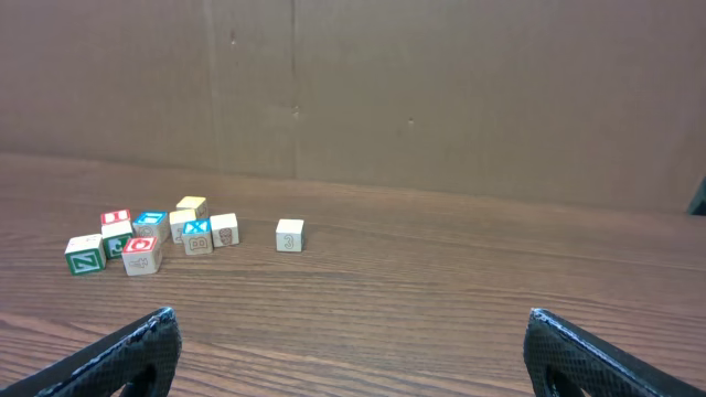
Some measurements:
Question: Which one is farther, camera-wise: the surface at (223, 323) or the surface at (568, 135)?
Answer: The surface at (568, 135)

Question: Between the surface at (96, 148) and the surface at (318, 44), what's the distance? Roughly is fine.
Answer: 49 cm

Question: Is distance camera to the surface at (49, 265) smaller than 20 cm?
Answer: No

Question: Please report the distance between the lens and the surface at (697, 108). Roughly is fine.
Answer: 52 cm

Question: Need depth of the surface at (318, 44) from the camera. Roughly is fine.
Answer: 55 cm

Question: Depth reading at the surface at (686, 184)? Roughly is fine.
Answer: 57 cm

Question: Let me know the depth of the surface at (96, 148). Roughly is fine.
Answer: 69 cm

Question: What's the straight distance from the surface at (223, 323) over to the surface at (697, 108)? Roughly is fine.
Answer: 70 cm

